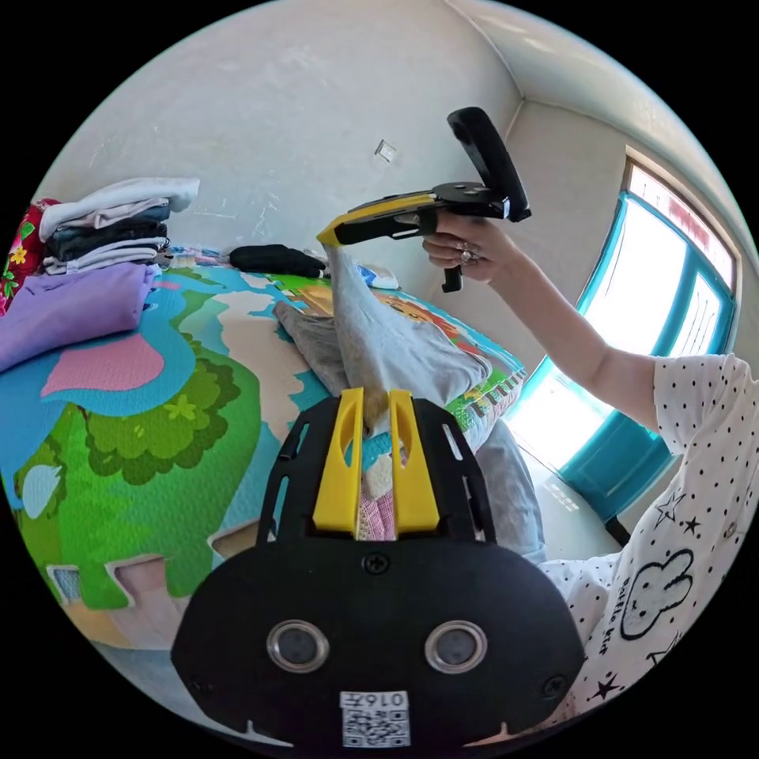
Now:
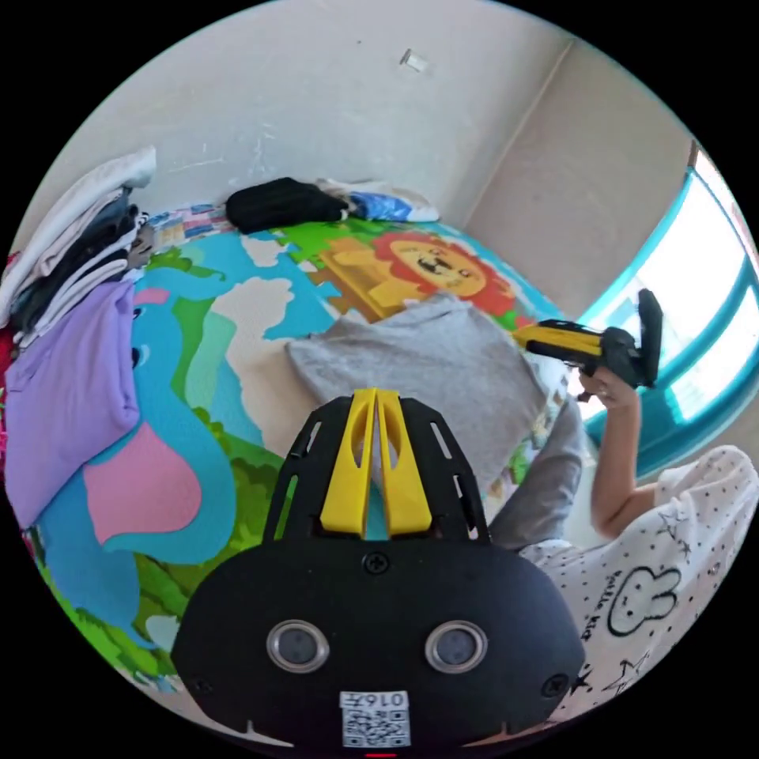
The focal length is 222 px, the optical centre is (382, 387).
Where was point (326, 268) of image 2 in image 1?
[302, 296]
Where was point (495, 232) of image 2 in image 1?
[453, 306]
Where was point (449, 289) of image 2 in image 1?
hidden
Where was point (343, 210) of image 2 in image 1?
[321, 270]
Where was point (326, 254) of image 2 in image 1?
[303, 290]
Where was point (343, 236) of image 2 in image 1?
[318, 285]
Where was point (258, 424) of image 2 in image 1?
[230, 346]
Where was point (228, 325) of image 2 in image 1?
[223, 305]
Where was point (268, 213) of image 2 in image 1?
[263, 260]
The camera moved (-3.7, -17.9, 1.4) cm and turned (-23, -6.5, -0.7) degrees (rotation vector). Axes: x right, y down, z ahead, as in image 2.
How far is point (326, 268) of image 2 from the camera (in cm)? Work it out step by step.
Same point in image 1: (302, 296)
Lens distortion: too large to triangulate
Depth ≈ 36.6 cm
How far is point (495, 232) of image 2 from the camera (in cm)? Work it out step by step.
Same point in image 1: (453, 306)
Lens distortion: too large to triangulate
Depth ≈ 133.5 cm
